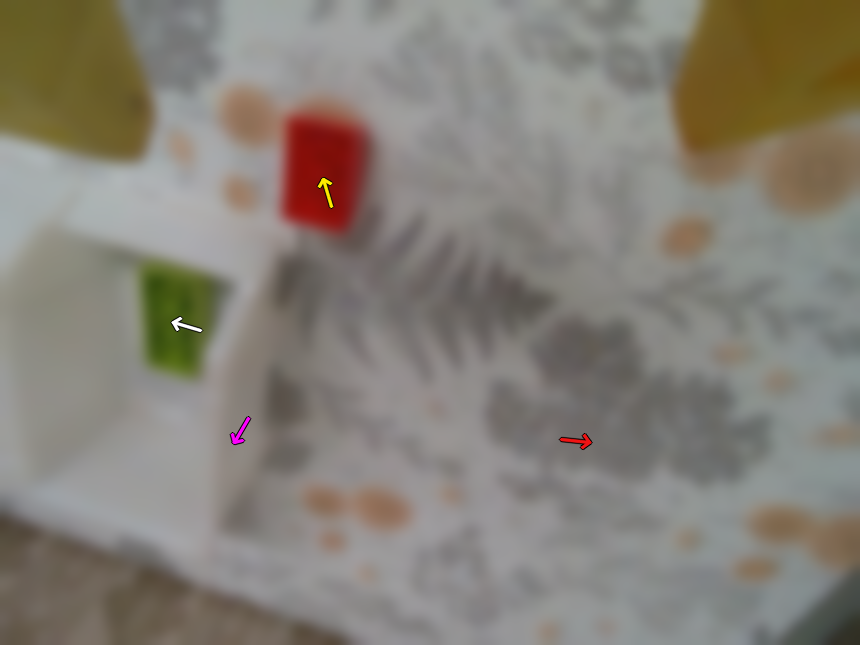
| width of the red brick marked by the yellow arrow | 3.6 centimetres |
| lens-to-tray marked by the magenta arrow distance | 27.0 centimetres |
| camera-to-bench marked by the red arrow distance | 30.2 centimetres |
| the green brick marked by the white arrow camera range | 29.7 centimetres |
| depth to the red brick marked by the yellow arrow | 24.1 centimetres |
